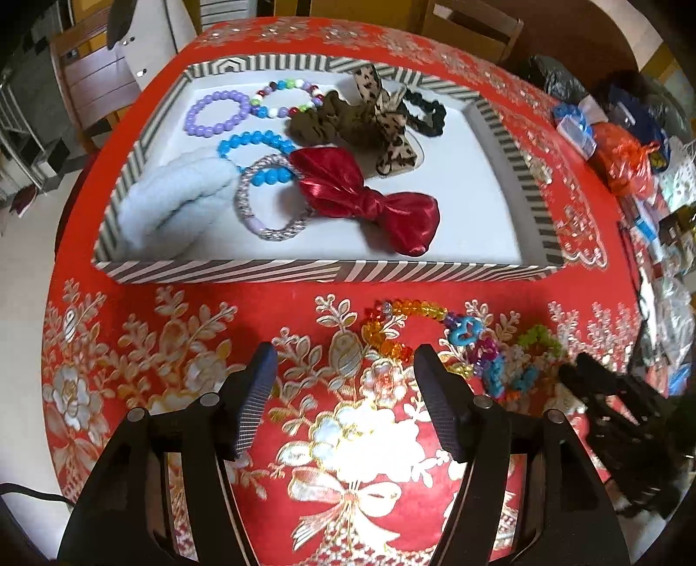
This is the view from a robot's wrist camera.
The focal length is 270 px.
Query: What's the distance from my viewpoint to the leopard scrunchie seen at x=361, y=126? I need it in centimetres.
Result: 18.2 centimetres.
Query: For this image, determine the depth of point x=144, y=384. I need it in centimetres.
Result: 12.1 centimetres.
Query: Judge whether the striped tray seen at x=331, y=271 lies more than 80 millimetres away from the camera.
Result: Yes.
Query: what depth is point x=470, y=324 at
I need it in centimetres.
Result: 16.6 centimetres.
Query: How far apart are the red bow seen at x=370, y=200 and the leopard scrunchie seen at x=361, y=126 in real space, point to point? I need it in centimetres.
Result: 7.4 centimetres.
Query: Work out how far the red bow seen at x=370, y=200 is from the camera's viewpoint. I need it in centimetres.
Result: 15.9 centimetres.
